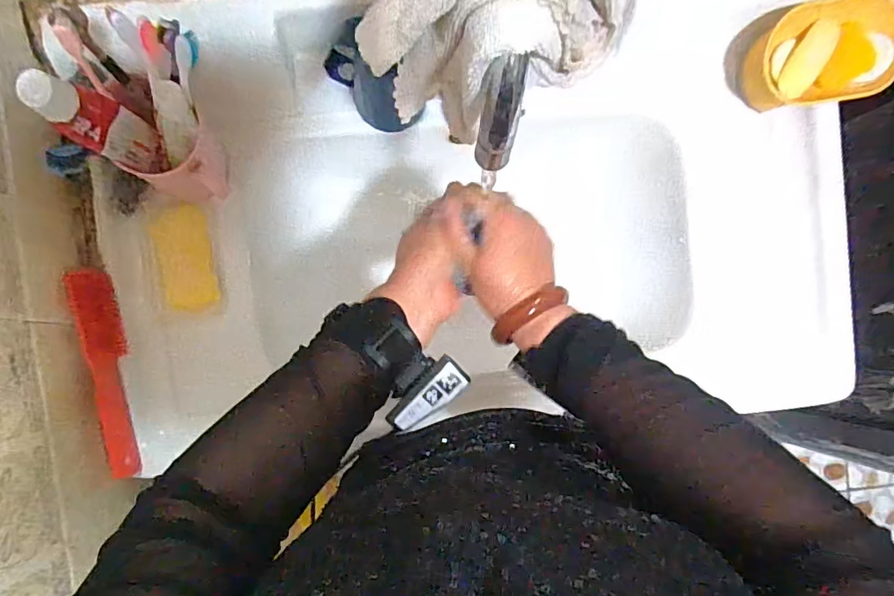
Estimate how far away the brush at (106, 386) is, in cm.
49.4
